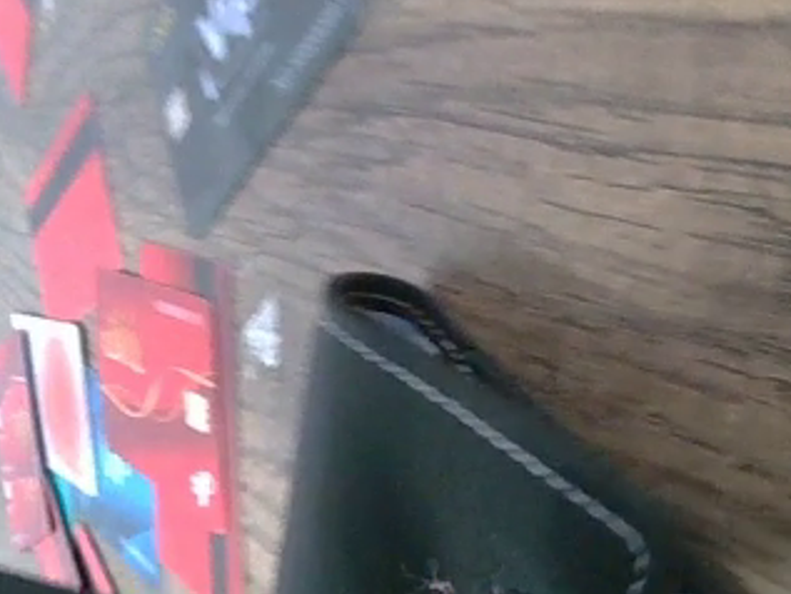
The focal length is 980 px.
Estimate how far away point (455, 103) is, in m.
0.137
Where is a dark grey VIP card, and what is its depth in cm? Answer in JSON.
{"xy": [263, 6], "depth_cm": 18.0}
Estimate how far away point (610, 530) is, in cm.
9.7
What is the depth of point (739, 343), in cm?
10.2
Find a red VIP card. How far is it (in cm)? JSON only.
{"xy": [68, 205], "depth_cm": 29.6}
